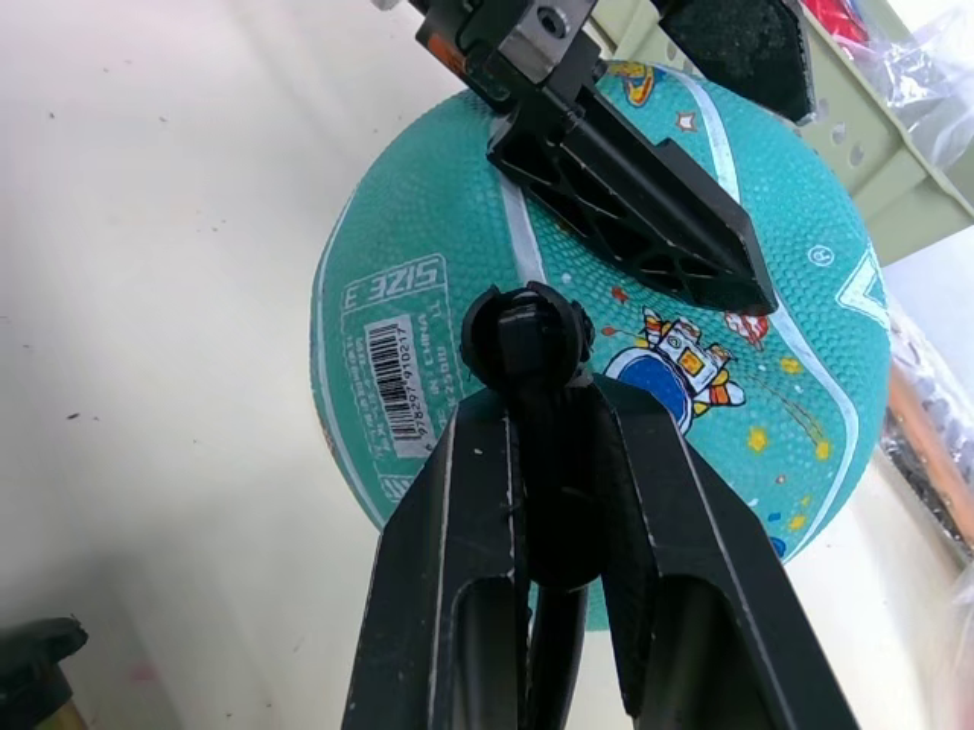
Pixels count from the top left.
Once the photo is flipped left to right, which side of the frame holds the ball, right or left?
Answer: left
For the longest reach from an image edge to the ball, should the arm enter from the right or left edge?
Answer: left
